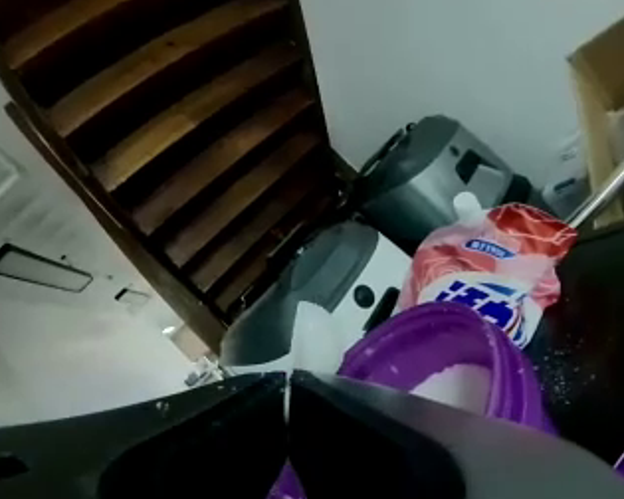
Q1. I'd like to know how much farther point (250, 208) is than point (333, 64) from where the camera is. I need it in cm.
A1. 31.6cm

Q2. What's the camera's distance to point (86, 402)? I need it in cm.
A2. 205.6cm

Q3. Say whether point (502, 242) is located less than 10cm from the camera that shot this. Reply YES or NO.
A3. NO

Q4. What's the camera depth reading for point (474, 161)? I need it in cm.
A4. 100.4cm

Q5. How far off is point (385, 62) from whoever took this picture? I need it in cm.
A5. 119.7cm

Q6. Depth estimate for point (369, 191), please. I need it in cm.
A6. 108.5cm

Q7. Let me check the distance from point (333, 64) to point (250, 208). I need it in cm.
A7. 91.7cm

